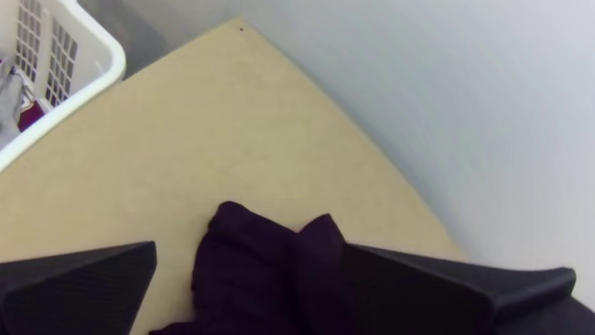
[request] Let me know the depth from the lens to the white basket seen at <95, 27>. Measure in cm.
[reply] Looks like 32.2 centimeters.
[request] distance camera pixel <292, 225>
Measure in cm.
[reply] Approximately 36.8 centimeters.
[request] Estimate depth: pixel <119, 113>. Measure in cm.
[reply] Estimated at 29.8 centimeters.
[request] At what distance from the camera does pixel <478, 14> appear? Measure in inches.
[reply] Maybe 13.9 inches.
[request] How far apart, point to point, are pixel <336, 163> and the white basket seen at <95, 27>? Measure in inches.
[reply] 15.3 inches
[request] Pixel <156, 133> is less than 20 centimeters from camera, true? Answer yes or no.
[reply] No
